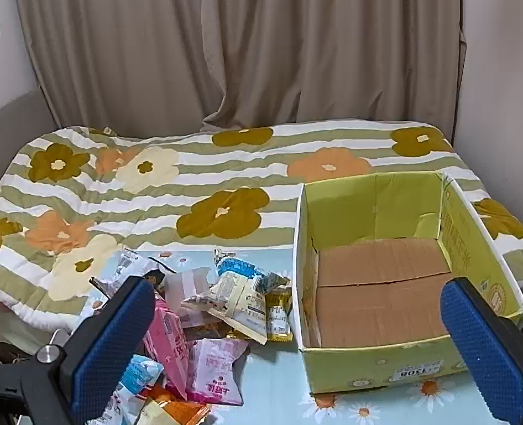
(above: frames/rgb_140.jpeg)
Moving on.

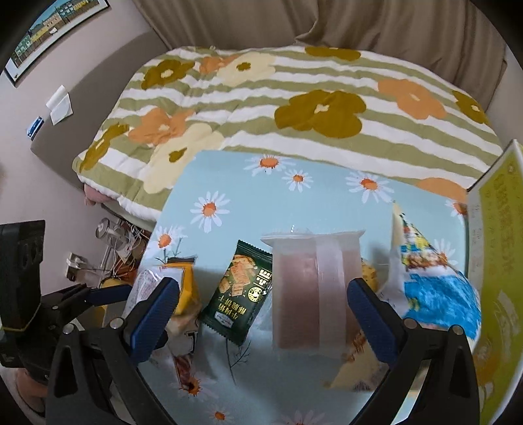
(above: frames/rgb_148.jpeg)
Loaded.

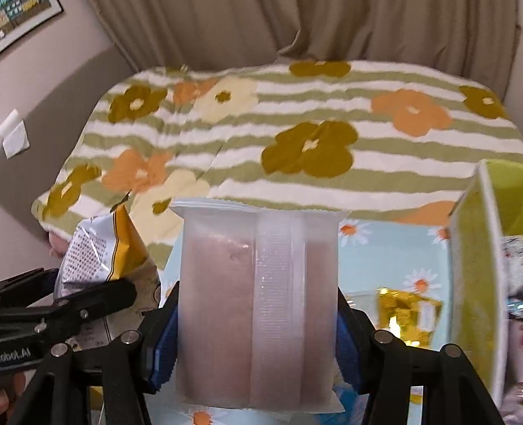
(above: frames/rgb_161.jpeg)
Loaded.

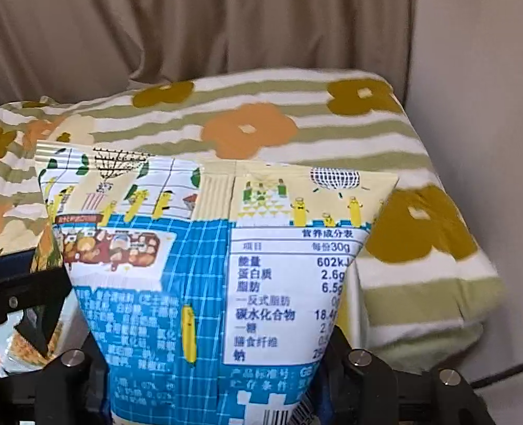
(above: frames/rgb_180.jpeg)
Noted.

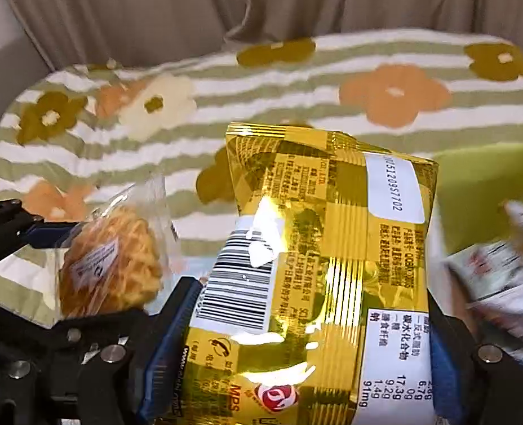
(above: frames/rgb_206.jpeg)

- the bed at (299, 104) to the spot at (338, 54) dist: 25.8 centimetres
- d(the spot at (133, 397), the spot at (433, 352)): 7.7 centimetres
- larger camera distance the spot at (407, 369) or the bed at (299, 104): The bed at (299, 104)
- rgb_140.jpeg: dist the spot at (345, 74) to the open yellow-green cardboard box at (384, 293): 123.2 centimetres
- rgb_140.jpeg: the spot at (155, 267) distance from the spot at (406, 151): 97.3 centimetres
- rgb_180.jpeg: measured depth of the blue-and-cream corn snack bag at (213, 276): 7.8 centimetres
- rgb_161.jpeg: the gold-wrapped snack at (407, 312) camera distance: 22.0 centimetres
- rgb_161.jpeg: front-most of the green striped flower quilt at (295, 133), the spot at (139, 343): The spot at (139, 343)
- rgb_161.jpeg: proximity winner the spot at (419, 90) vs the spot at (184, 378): The spot at (184, 378)
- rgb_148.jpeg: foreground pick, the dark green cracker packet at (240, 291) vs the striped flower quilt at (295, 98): The dark green cracker packet
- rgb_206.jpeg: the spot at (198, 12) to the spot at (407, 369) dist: 141.1 centimetres
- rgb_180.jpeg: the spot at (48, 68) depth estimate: 127.0 centimetres
